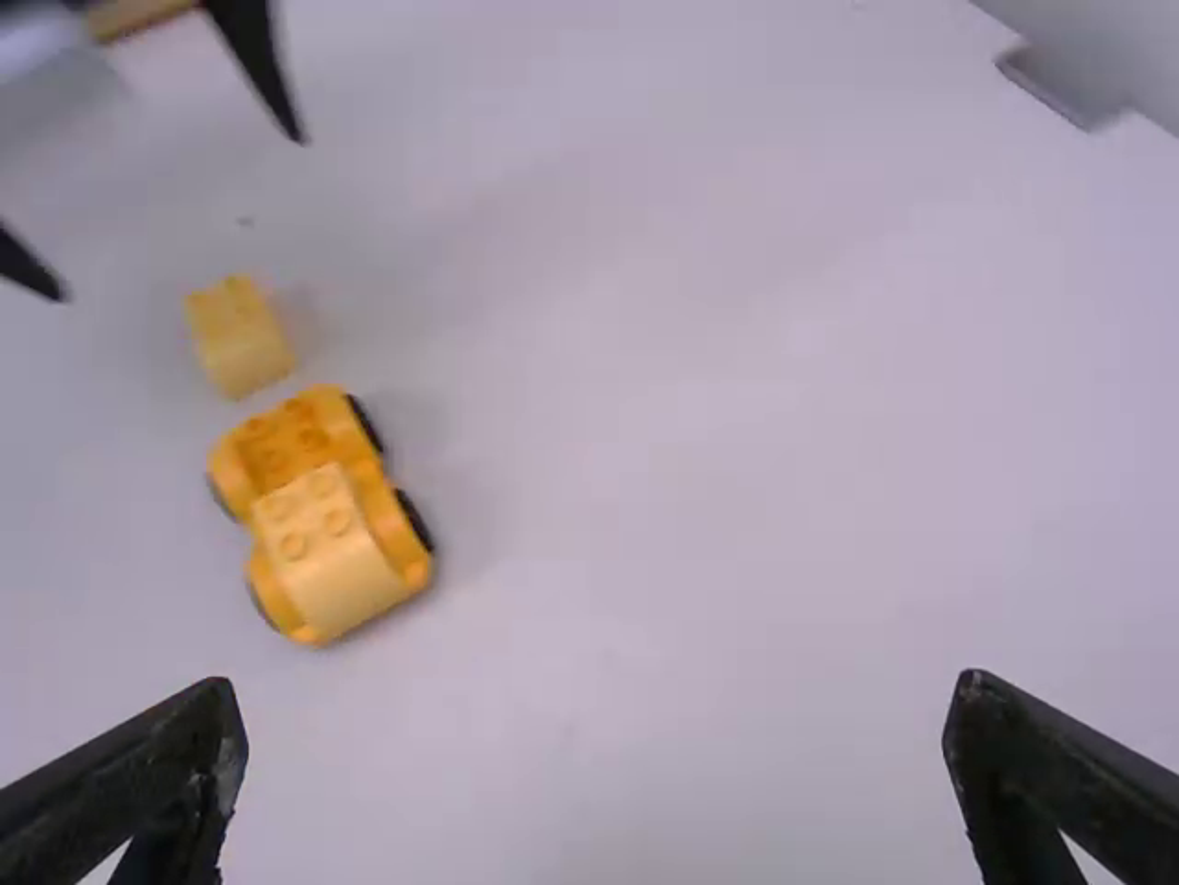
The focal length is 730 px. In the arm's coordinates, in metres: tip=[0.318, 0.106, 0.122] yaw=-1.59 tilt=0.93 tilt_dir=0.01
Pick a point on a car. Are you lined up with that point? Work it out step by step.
Car: at (317, 513)
Where the gripper would land, going straight down: (621, 782)
Error right in the picture ≈ -0.099 m
Error up in the picture ≈ 0.080 m
Picture right, in the arm's axes = (cos(yaw), sin(yaw)) = (cos(-1.59), sin(-1.59)) = (-0.019, -1.000)
Picture up, in the arm's axes = (-sin(yaw), cos(yaw)) = (1.000, -0.019)
Move = error right * picture right + error up * picture up = -0.099 * (-0.019, -1.000) + 0.080 * (1.000, -0.019) = (0.082, 0.097) m
New position = tip + move = (0.318, 0.106) + (0.082, 0.097) = (0.400, 0.203) m
Length of the move = sqrt(0.082^2 + 0.097^2) = 0.127 m
Lined up (within 0.02 m)? 0.127 >= 0.02, so no
